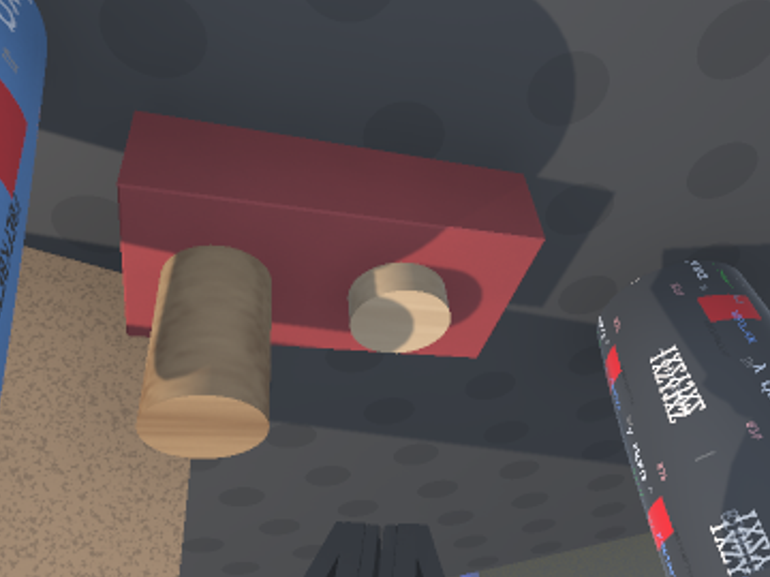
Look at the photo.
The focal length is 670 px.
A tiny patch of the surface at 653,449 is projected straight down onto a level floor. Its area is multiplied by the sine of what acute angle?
approx. 2°
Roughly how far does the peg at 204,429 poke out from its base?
approx. 0.038 metres
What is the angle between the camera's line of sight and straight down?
approx. 49°
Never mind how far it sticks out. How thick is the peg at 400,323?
approx. 0.024 metres
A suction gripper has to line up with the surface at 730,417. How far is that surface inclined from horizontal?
approx. 88°
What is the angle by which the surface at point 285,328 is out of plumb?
approx. 90°
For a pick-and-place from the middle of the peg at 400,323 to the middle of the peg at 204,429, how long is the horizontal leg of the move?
approx. 0.042 metres
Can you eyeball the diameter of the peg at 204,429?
approx. 0.024 metres
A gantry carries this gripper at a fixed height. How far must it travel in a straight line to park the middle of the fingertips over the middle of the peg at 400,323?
approx. 0.014 metres
